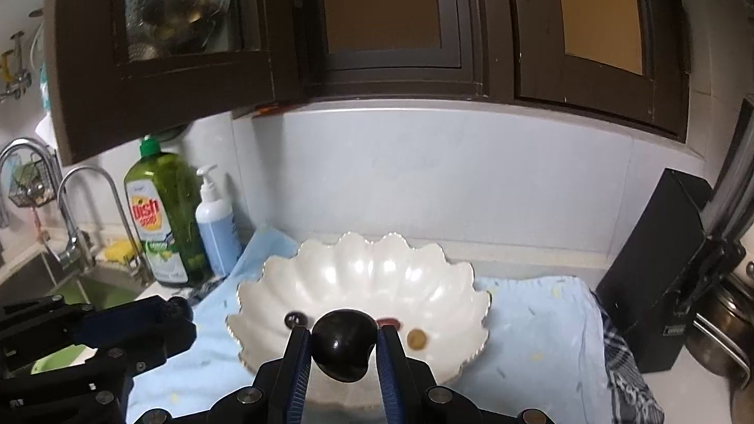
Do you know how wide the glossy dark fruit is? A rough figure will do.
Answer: Approx. 25 millimetres.
